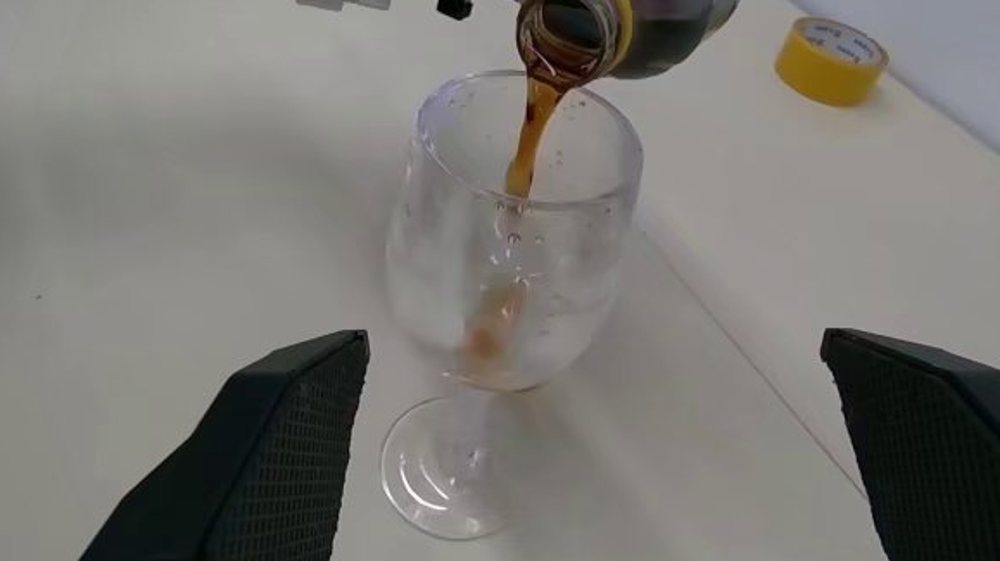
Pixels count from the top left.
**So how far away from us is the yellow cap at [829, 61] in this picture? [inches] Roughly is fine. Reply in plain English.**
Close to 22 in.

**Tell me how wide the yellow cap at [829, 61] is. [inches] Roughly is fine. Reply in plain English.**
My estimate is 3 in.

